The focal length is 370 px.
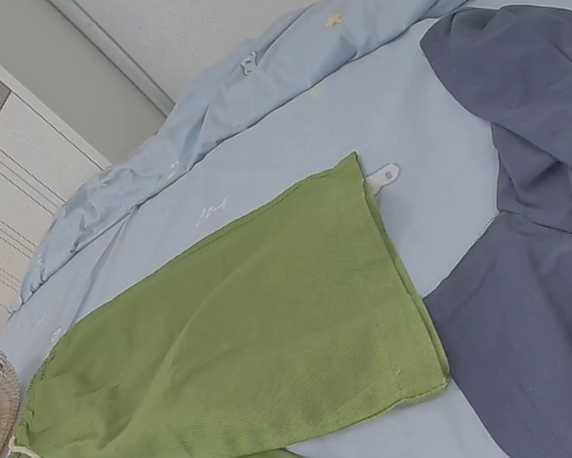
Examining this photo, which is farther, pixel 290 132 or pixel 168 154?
pixel 168 154

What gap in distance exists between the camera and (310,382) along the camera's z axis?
0.591 feet

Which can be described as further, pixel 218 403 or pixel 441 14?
pixel 441 14

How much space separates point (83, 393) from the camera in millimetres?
309

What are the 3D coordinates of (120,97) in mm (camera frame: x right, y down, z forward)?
(-694, -590, 1578)

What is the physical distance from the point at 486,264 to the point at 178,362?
0.201 meters

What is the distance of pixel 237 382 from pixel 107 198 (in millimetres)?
761

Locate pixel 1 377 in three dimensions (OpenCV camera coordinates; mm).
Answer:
(-453, 200, 474)

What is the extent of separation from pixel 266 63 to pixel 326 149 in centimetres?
33.1

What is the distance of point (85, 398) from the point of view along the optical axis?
0.961ft

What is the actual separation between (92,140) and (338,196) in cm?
132.9

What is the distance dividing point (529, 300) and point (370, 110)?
29.6 cm

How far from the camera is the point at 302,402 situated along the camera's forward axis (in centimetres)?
17.4

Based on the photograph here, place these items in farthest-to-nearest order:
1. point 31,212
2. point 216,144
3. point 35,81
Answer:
point 31,212, point 35,81, point 216,144

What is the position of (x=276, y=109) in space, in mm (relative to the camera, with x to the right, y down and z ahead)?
(-16, -192, 616)

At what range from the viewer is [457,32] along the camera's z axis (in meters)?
0.357

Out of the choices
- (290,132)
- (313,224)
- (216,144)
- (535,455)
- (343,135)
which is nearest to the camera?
(535,455)

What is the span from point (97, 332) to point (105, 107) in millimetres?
1345

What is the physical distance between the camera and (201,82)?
85.1 centimetres

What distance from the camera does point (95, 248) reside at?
788 millimetres

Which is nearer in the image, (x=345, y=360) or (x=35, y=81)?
(x=345, y=360)

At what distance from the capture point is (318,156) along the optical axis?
1.298 ft

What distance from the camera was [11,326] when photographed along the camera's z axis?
1.004 metres
